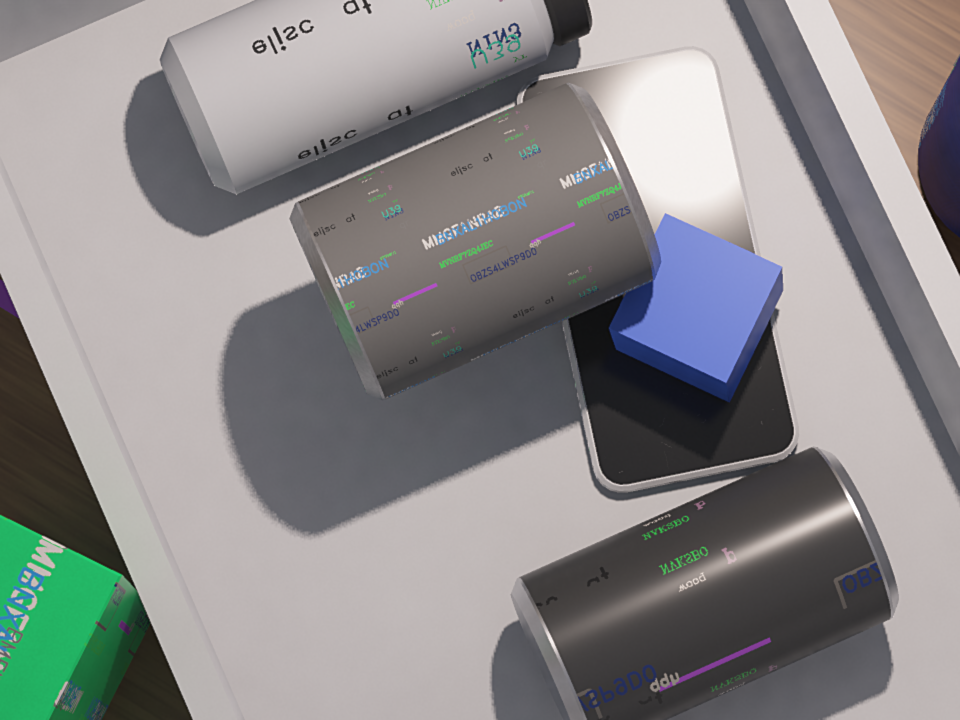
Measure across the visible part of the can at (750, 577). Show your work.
Actual size ≈ 12.4 cm
Endpoints: (541, 671), (873, 523)
Apparent size = √((873 - 541)² + (671 - 523)²) = 363 px
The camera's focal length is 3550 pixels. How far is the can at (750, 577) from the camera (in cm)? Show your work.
Depth = focal length · actual size / apparent size = 3550 · 12.4 / 363 = 121.3 cm
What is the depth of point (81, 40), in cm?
130.6
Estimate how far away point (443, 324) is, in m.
1.186
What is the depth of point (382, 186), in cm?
119.3
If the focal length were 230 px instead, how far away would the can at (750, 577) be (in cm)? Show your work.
Depth = focal length · actual size / apparent size = 230 · 12.4 / 363 = 7.9 cm
